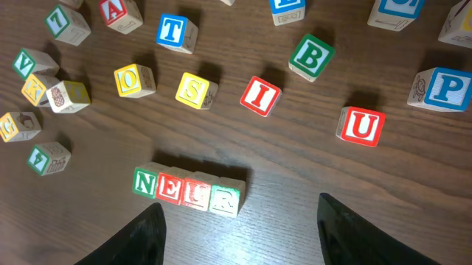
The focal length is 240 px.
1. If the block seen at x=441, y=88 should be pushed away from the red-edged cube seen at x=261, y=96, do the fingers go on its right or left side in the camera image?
left
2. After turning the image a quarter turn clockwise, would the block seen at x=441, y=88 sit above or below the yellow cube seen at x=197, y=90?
below
